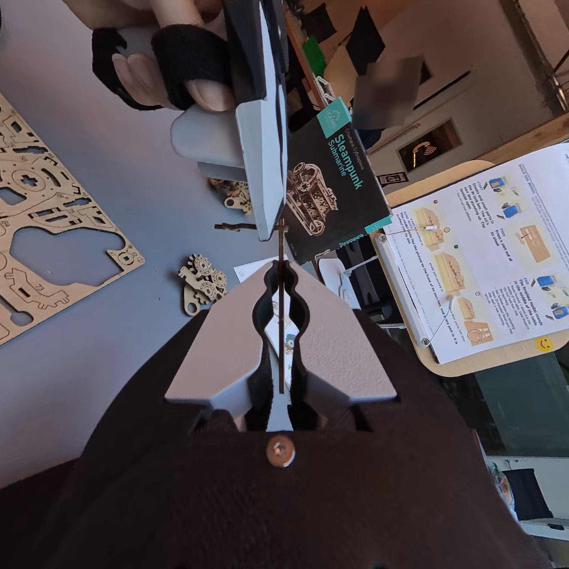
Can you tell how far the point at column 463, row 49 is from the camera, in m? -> Around 3.488 meters.
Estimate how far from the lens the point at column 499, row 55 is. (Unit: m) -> Roughly 3.316 meters.
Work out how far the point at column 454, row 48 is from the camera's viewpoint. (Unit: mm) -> That's 3540 millimeters.
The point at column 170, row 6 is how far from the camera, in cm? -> Estimated at 10.5 centimeters.
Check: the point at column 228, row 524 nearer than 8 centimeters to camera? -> Yes.
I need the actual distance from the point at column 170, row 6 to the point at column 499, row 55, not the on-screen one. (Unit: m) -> The distance is about 5.374 meters.
